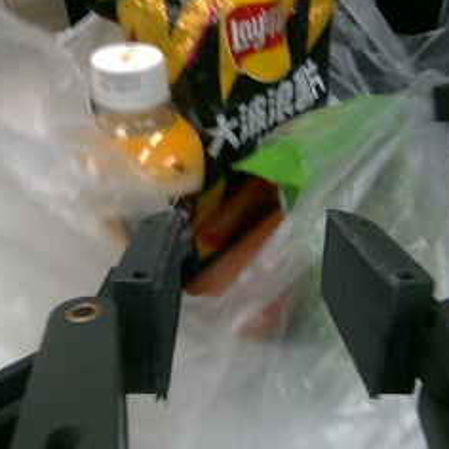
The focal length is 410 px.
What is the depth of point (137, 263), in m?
0.078
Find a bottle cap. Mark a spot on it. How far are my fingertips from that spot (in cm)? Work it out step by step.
Where the fingertips would meet: pixel (245, 247), depth ≈ 11.4 cm
Bottle cap: pixel (130, 69), depth ≈ 15.9 cm
Forward = object depth − fingertip depth = 15.9 − 11.4 = 4.5 cm
Right of the fingertips ≈ -4.0 cm
Down from the fingertips ≈ -6.6 cm
Total distance = √(forward² + right² + down²) = √(4.5² + (-4.0)² + (-6.6)²) = 8.9 cm
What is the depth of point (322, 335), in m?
0.246
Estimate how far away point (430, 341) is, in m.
0.068
